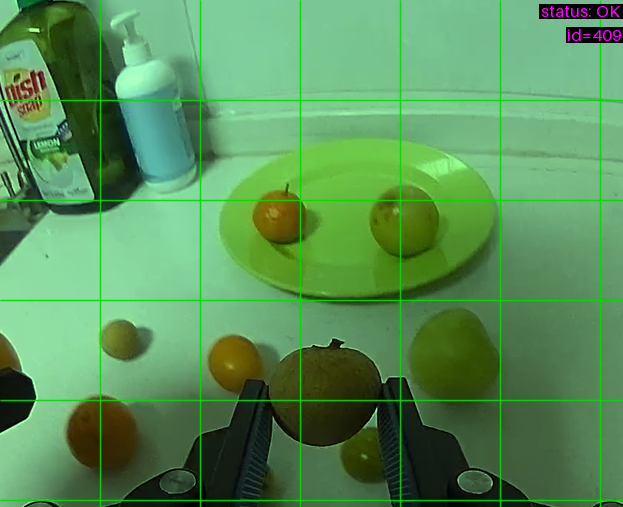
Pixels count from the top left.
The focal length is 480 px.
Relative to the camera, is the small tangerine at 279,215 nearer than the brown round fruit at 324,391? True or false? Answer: False
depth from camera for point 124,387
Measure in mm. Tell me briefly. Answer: Looks like 281 millimetres.
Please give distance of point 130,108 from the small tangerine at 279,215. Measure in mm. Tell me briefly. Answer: That's roughly 191 millimetres.
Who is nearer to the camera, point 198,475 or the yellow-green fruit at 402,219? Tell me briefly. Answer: Point 198,475.
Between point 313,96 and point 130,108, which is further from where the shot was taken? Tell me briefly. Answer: Point 313,96 sits farther back.
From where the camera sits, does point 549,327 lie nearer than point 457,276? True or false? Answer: True
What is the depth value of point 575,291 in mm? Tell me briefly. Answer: About 295 millimetres from the camera.
